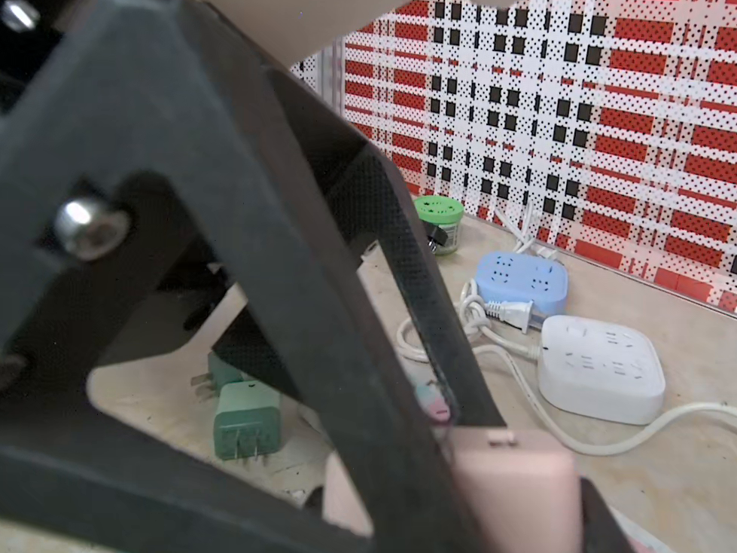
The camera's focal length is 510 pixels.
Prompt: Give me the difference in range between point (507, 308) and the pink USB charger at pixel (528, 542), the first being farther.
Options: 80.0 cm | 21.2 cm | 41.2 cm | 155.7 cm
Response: 41.2 cm

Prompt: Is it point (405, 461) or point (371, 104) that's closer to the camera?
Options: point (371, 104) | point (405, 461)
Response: point (405, 461)

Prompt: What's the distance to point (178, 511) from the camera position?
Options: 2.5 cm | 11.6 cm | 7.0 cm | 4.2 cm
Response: 7.0 cm

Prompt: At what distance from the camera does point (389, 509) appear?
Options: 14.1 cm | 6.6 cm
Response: 6.6 cm

